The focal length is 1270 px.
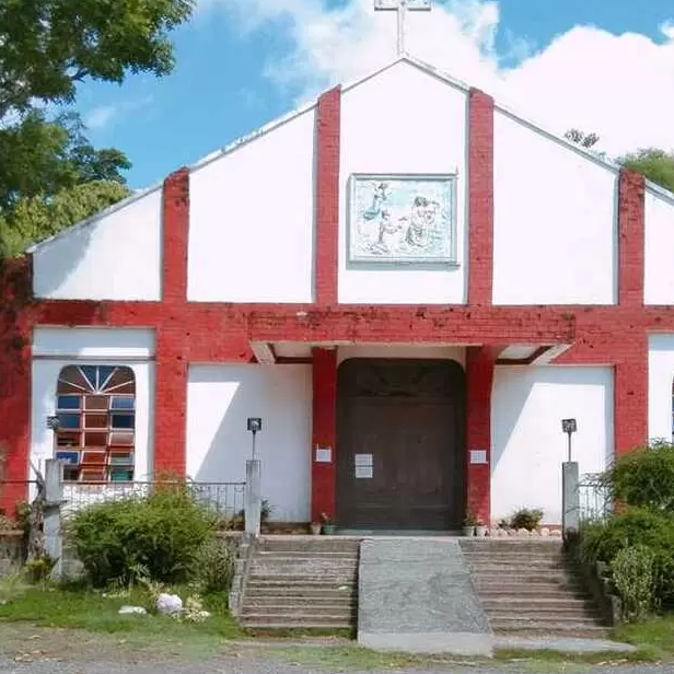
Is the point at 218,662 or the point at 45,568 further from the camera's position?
the point at 45,568

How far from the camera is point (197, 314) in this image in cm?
2009

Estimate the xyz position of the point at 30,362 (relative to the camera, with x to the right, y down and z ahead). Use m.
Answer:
(-4.82, 0.40, 19.91)

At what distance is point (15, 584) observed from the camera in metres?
17.2

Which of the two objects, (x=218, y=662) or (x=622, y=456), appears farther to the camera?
(x=622, y=456)

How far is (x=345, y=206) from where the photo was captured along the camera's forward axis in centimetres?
2043

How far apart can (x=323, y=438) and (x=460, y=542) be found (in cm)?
312

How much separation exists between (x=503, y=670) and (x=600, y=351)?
8500mm

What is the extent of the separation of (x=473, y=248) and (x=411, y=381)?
234 cm

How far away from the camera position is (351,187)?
20412 millimetres

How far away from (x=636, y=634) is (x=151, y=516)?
243 inches

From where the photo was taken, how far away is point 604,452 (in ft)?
66.2

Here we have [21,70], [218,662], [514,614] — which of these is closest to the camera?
[218,662]

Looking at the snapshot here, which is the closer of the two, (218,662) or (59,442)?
(218,662)

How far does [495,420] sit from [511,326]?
2.29 meters

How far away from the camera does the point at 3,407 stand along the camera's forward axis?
1977 cm

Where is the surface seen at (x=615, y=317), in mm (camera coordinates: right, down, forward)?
(4380, -299, 20150)

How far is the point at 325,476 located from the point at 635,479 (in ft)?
17.0

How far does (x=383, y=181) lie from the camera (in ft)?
67.1

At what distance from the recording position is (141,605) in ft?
51.2

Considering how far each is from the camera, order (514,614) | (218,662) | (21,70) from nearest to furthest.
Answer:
1. (218,662)
2. (514,614)
3. (21,70)

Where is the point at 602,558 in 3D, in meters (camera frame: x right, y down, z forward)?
(3.36, 2.81, 16.15)

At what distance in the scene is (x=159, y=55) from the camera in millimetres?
19457
